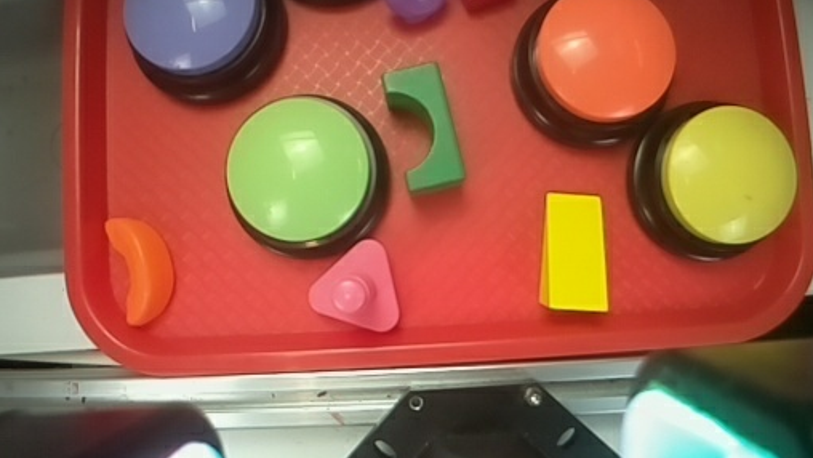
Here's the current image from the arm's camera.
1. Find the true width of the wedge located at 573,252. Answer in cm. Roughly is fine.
3 centimeters
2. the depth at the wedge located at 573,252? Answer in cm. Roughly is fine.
27 centimeters
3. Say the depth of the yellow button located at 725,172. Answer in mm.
255 millimeters
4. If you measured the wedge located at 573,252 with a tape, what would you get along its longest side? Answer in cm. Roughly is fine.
6 centimeters
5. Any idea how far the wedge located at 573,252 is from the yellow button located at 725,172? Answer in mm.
84 millimeters
